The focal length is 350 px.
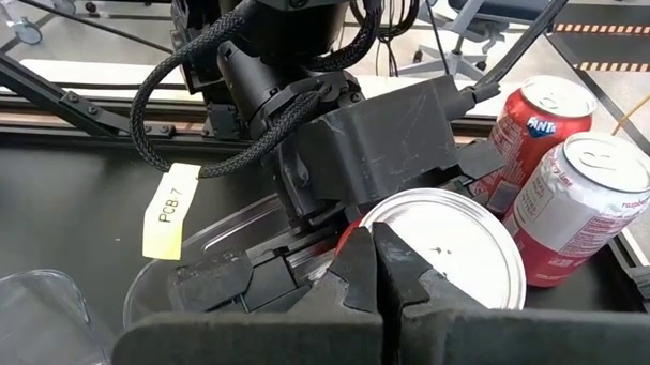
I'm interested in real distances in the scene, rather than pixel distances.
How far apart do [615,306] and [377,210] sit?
0.825 ft

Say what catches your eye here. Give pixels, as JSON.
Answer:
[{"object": "yellow tag", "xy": [170, 209]}]

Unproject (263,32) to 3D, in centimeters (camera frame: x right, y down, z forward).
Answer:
(-2.7, -6.6, 15.2)

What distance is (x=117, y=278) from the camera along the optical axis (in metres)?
0.263

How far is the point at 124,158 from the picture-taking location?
33.4 cm

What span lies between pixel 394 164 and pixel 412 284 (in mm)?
71

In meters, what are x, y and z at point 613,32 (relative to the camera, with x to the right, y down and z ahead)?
(1.757, -0.915, 2.058)

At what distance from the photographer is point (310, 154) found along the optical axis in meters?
0.147

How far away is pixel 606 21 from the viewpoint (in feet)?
6.903

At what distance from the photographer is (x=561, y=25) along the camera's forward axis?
206.7 cm

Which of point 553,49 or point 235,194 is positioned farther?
point 553,49

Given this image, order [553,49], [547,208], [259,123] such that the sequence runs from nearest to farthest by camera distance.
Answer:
[259,123] → [547,208] → [553,49]

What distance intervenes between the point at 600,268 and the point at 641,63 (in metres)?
2.330

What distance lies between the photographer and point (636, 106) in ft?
5.414

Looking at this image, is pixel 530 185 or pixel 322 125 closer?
pixel 322 125

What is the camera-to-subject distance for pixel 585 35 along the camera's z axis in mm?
2038

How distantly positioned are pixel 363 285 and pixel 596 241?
22.5 cm

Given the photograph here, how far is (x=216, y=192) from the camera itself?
0.318 m
